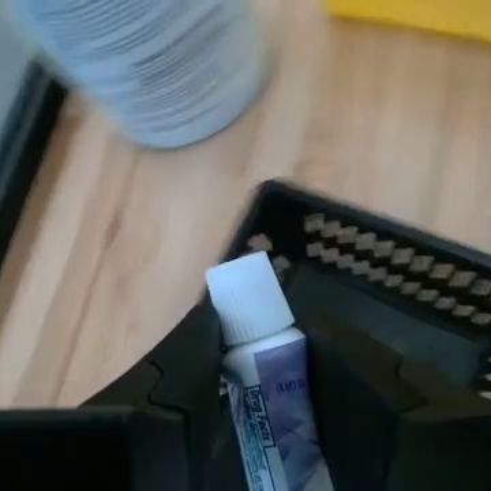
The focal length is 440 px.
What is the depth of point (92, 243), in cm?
24.6
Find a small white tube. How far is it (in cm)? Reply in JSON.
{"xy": [265, 359], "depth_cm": 9.0}
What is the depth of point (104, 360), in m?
0.224
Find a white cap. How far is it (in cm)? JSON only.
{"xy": [247, 295], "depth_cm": 9.8}
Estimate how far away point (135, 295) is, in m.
0.229
